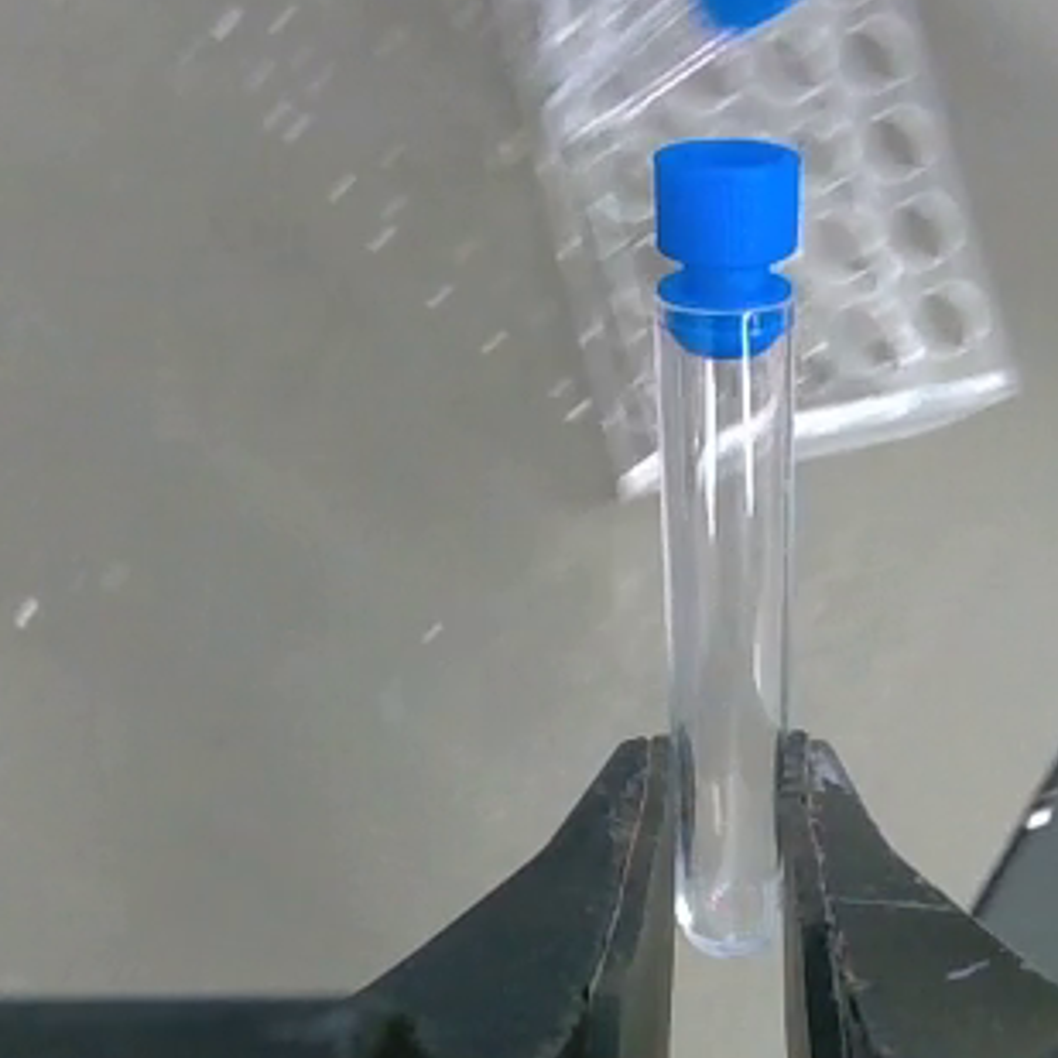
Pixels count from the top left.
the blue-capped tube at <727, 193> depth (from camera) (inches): 4.3
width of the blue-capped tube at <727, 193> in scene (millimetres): 12
